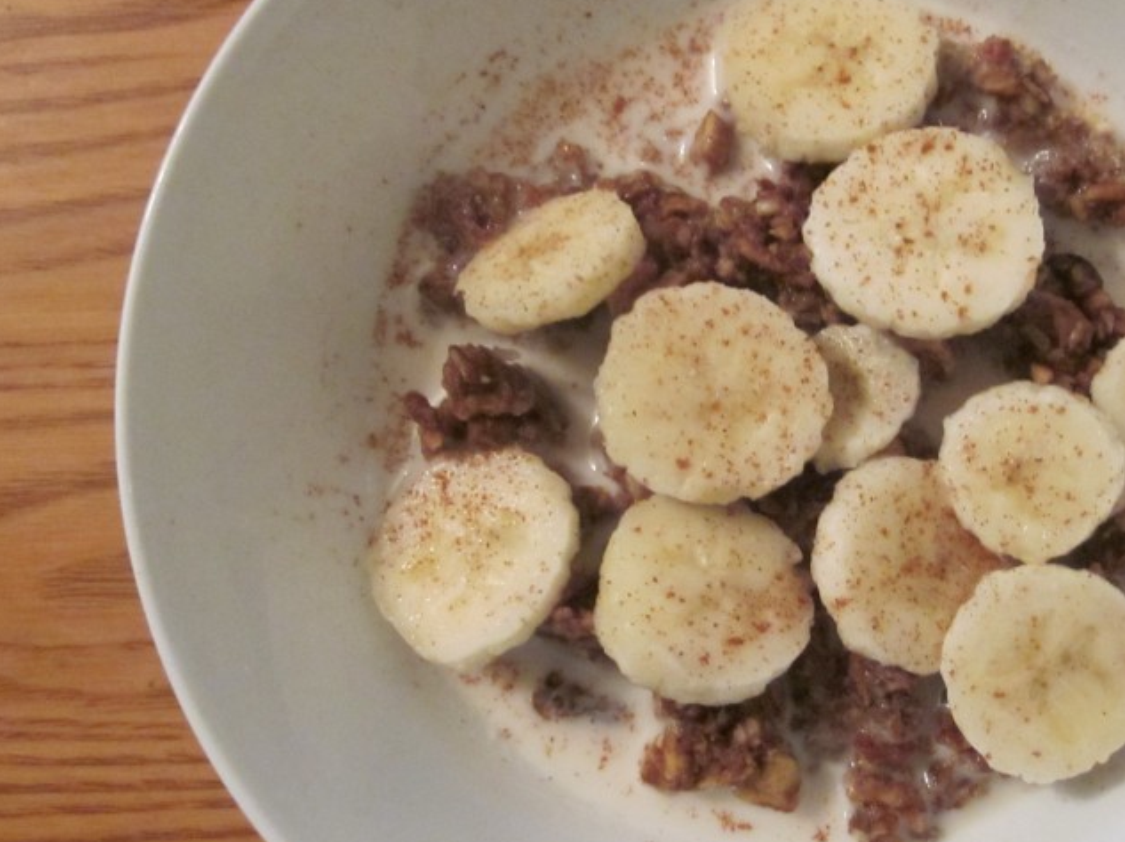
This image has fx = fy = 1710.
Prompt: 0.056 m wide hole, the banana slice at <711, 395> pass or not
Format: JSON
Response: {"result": true}

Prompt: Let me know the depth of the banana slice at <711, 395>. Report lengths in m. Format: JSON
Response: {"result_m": 0.220}

